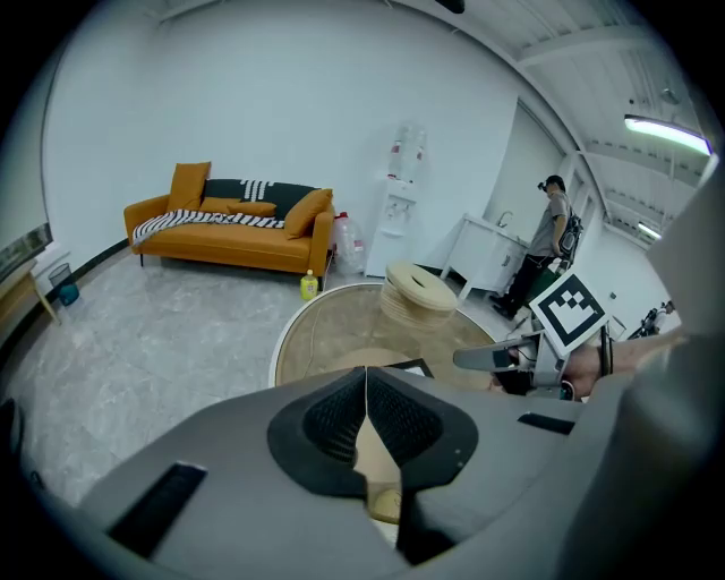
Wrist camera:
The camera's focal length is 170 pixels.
**Question:** How far away does pixel (365, 218) sit from the point where this was shot in meters? No need to be exact.
**Answer:** 1.6 m, roughly.

**Question:** How far away does pixel (252, 309) sit from the point where this was shot in meters? No need to be exact.
**Answer:** 0.9 m, roughly.

**Question:** How far away does pixel (326, 165) sit from the point where this was shot in meters? No need to be exact.
**Answer:** 1.3 m, roughly.

**Question:** How far away does pixel (370, 128) sit from the point where this was shot in meters? No need to be exact.
**Answer:** 1.2 m, roughly.

**Question:** How far away does pixel (242, 367) sit from the point where this was shot in meters? No need to be exact.
**Answer:** 0.6 m, roughly.

**Question:** How far away does pixel (455, 253) sit from the point where this was shot in meters? No need to be exact.
**Answer:** 1.9 m, roughly.

